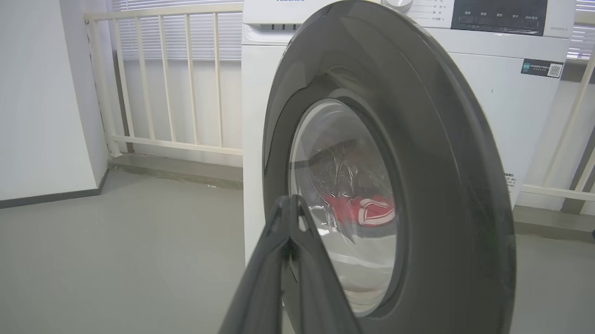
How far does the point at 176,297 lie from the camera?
2.359 feet

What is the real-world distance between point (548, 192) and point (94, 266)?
2261mm

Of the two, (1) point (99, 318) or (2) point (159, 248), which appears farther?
(2) point (159, 248)

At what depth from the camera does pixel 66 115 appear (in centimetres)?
123.3

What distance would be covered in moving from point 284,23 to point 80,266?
3.562ft

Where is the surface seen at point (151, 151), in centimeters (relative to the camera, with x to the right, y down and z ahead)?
(-121.5, -22.5, 184.9)

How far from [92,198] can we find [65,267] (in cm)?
70.9

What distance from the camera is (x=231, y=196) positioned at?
1.455 metres

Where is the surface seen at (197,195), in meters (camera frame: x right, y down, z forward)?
(-0.647, 0.107, 1.446)

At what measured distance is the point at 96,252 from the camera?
89.5cm

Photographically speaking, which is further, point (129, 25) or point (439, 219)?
point (129, 25)

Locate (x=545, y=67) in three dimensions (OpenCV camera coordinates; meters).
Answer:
(0.425, -0.192, 0.361)

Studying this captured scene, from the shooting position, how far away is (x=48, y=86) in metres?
1.155

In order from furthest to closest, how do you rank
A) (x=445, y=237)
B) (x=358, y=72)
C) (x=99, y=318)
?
(x=99, y=318) > (x=358, y=72) > (x=445, y=237)

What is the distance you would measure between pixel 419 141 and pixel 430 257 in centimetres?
6.7

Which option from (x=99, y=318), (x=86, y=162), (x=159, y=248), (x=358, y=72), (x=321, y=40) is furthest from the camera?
(x=86, y=162)

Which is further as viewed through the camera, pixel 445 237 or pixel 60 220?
pixel 60 220

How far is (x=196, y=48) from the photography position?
140.1 cm

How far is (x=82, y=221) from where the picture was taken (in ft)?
3.627

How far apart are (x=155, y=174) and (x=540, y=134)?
1988 millimetres

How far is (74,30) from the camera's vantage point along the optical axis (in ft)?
4.021

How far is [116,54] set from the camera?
5.013ft

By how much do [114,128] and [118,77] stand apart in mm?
395
